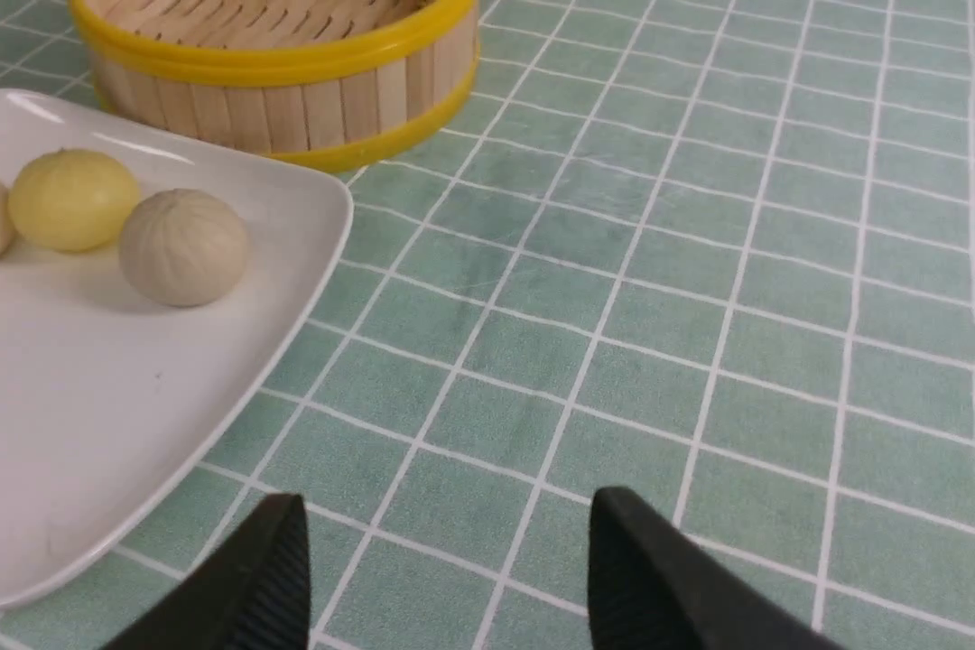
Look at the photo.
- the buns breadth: 5.1 centimeters
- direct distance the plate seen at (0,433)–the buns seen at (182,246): 9.7 centimeters
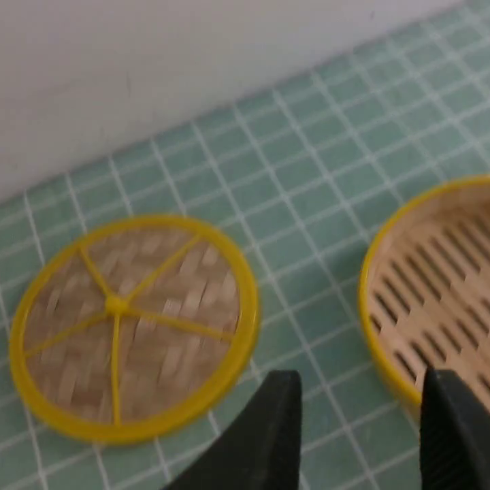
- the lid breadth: 22.2 centimeters
